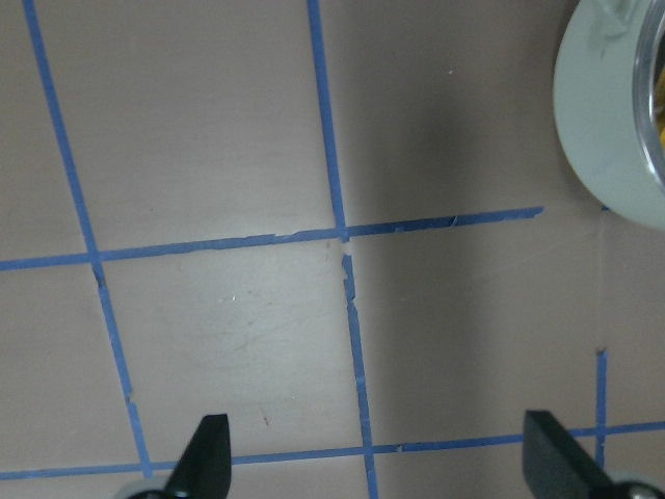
Measured in 3D, the distance from pixel (509, 28) to pixel (350, 458) is 446 mm.
Measured from the camera, pixel (48, 303) is 480 mm away.
The distance from the camera to pixel (230, 408) comes out to 505 mm.
